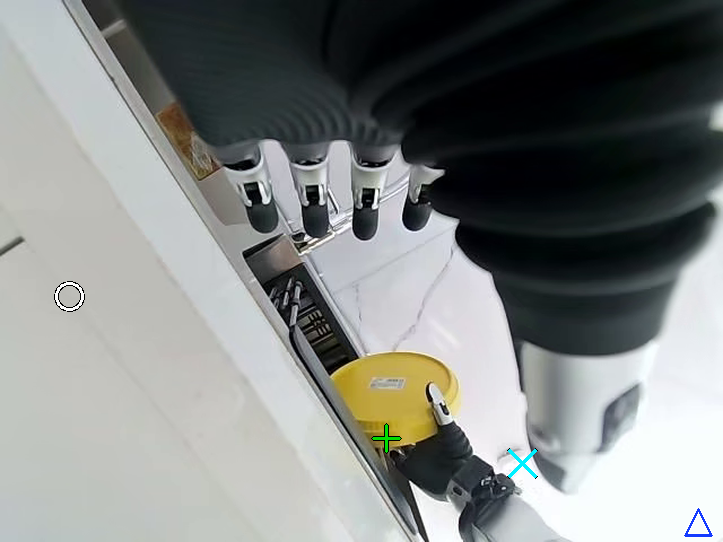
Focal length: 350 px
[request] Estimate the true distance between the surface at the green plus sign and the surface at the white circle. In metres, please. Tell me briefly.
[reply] Around 0.303 metres.
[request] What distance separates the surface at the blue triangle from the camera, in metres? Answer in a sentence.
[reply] The camera is 1.006 metres from the surface at the blue triangle.
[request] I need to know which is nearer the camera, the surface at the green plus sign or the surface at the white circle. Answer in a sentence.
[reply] The surface at the white circle is nearer.
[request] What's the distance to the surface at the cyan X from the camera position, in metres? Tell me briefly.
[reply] 0.900 metres, roughly.
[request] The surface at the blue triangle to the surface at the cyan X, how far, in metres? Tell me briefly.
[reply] About 0.625 metres, straight-line.
